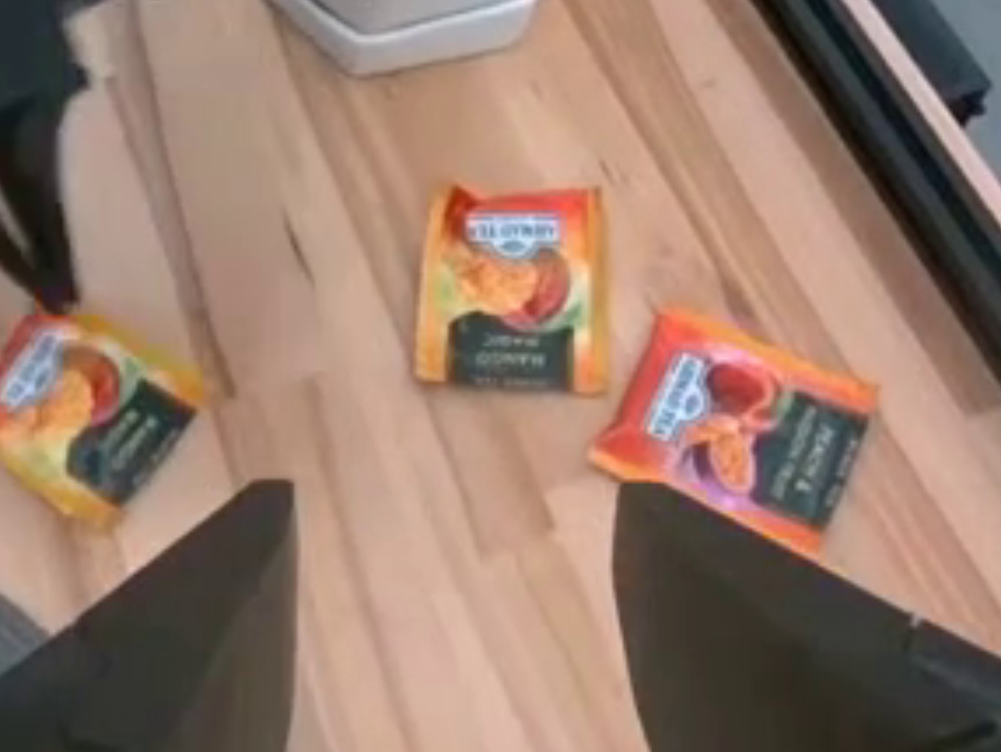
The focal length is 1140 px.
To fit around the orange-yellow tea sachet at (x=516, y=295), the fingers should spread 6.5 cm.
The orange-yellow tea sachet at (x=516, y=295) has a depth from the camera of 39.9 cm.
